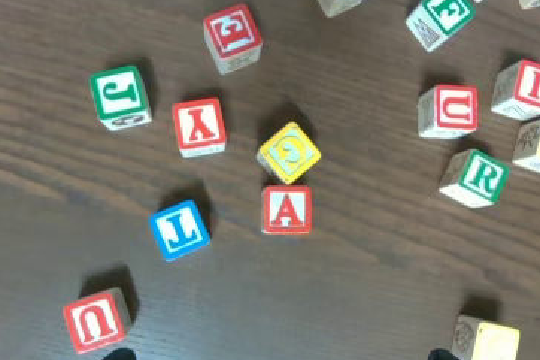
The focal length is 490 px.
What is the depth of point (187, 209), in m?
0.301
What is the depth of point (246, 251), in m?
0.335
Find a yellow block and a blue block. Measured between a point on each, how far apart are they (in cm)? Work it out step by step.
Yellow block: at (291, 154), depth ≈ 31.2 cm
Blue block: at (178, 227), depth ≈ 30.1 cm
Offset across the image ≈ 8.4 cm
Depth offset = 31.2 - 30.1 = 1.1 cm
Distance = √(offset across the image² + depth offset²) = √(8.4² + 1.1²) = 8.5 cm
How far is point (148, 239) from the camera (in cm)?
32.8
